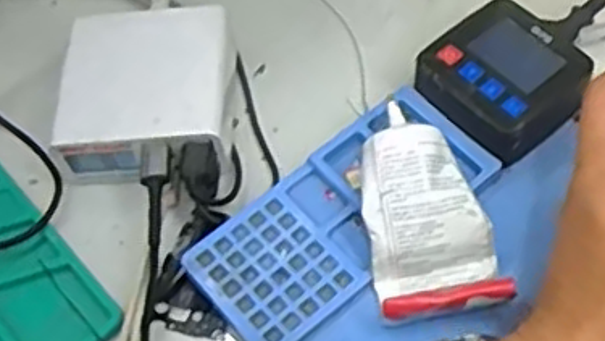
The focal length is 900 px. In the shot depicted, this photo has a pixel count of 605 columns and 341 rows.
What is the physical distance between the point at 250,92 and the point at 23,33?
0.486 feet

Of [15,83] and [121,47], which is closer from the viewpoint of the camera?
[121,47]

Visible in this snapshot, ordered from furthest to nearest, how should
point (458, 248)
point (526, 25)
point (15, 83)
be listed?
1. point (15, 83)
2. point (526, 25)
3. point (458, 248)

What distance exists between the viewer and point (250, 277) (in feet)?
1.40

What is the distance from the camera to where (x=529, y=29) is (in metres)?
0.46

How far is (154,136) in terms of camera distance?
451 millimetres

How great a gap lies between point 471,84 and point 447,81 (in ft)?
0.04

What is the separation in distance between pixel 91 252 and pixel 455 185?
0.19 meters

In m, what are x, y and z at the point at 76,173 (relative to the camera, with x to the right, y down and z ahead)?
(-0.116, 0.001, 0.471)

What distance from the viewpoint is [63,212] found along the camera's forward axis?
1.558 ft

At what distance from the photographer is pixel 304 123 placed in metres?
0.49

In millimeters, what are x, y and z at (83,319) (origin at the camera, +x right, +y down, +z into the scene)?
(-104, 70, 435)

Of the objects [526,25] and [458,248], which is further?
[526,25]

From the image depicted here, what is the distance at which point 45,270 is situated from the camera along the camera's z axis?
1.479ft

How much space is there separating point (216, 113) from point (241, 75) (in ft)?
0.18

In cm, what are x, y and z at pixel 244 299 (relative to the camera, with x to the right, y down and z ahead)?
(-2.6, 5.9, 41.9)

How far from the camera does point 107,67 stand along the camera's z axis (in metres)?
0.47

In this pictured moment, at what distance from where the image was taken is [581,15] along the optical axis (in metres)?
0.49

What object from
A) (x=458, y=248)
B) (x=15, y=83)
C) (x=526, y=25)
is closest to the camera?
(x=458, y=248)

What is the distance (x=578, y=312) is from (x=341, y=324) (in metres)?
0.13

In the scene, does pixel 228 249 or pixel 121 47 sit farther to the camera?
pixel 121 47

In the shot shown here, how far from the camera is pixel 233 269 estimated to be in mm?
429

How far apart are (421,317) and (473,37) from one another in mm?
153
